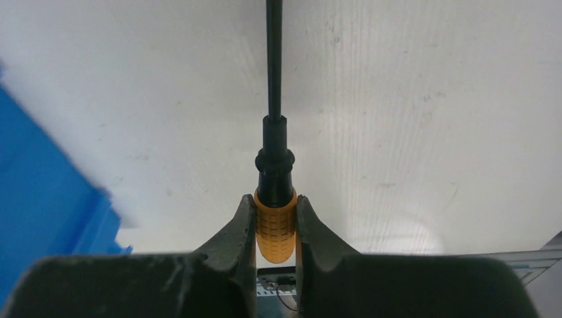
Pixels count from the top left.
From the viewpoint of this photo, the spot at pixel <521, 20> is 15.2 centimetres away.
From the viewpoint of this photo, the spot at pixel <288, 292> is 48.2 centimetres away.
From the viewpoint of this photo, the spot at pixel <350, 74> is 17.4 centimetres away.
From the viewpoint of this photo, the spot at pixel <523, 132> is 21.0 centimetres away.
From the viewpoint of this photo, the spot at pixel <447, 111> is 19.5 centimetres away.
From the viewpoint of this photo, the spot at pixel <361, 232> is 32.0 centimetres away.
